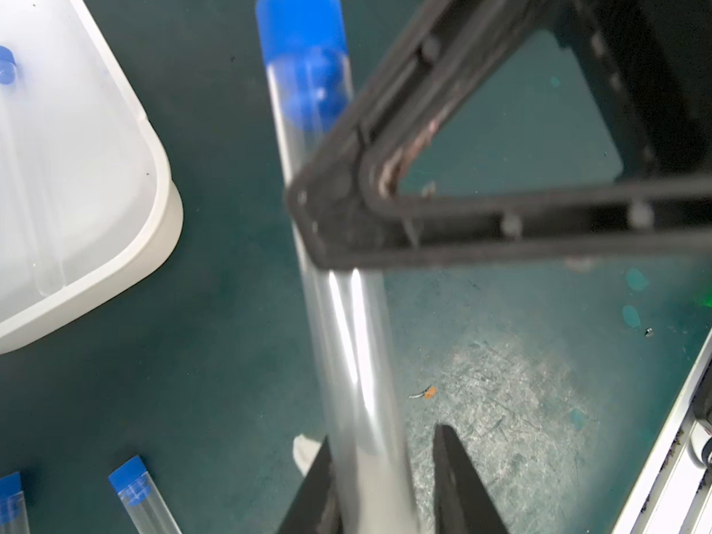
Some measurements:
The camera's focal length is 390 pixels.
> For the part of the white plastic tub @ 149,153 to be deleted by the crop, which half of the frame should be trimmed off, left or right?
left
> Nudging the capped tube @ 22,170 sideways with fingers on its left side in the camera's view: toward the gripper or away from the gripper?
toward the gripper
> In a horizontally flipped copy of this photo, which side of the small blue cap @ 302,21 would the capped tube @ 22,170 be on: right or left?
right
